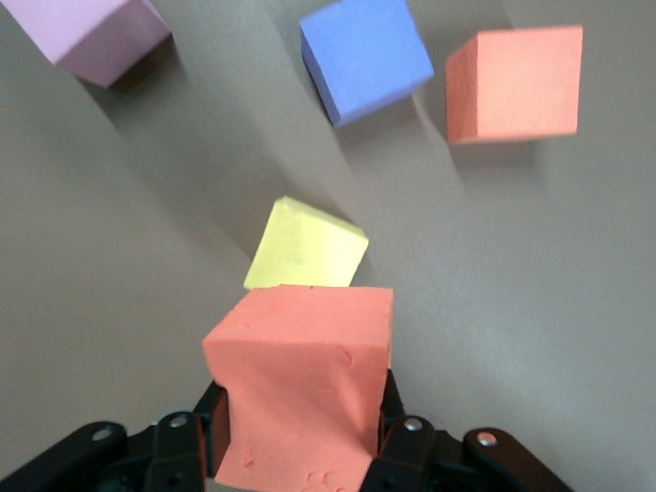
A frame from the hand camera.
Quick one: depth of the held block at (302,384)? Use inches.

4.9

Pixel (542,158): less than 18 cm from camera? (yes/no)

no

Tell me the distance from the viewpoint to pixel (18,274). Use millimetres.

309

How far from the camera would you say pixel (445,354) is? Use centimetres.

33.2

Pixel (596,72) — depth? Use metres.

0.292

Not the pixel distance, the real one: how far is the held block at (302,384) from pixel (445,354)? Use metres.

0.237

